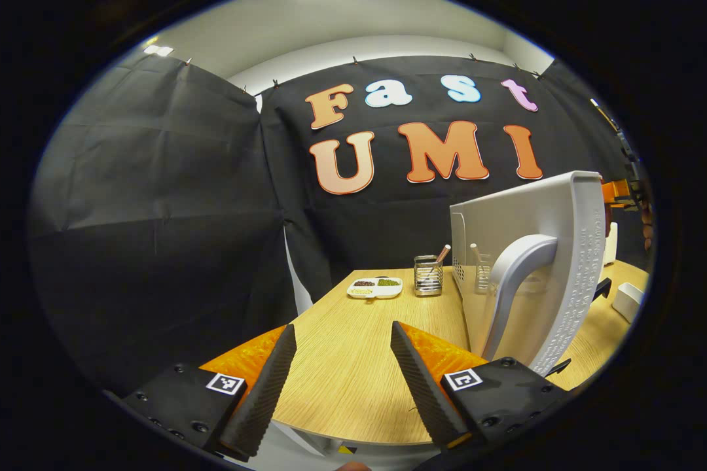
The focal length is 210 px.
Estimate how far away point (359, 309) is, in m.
0.50
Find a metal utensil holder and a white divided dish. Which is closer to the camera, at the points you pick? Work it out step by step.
Metal utensil holder: at (428, 274), depth ~ 54.2 cm
White divided dish: at (374, 286), depth ~ 64.2 cm
Depths: 54.2 < 64.2
Answer: metal utensil holder
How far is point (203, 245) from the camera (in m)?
0.62
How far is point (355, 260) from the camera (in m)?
0.97
